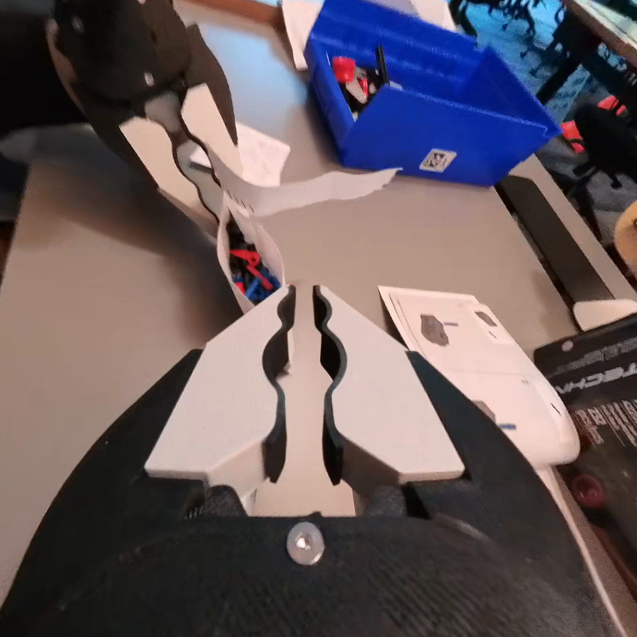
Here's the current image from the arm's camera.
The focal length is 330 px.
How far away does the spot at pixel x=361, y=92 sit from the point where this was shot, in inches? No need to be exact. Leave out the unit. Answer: 17
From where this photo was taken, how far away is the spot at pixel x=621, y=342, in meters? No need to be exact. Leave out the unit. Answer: 0.28
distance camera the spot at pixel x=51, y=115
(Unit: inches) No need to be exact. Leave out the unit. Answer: 10
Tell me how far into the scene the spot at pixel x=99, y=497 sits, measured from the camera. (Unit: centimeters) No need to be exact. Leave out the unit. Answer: 6
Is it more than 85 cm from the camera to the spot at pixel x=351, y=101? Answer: No.
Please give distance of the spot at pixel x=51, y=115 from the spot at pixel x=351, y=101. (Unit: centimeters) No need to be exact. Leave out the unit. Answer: 34
